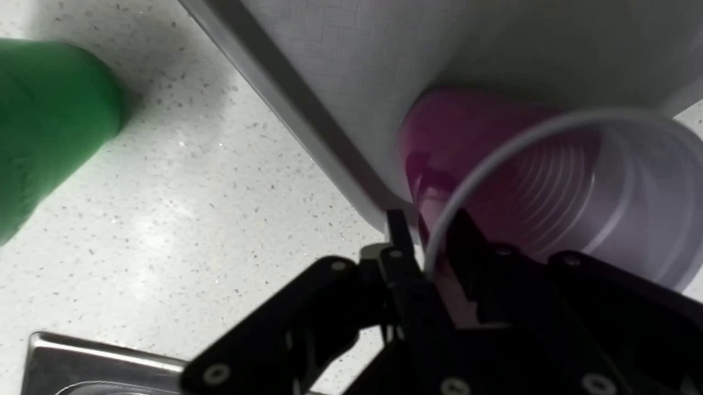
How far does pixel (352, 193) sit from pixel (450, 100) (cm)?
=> 7.5 cm.
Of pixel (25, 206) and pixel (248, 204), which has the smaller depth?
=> Pixel (25, 206).
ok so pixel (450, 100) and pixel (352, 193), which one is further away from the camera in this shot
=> Pixel (352, 193).
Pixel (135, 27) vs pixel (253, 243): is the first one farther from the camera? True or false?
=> False.
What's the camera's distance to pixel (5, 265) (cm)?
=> 25.4 cm.
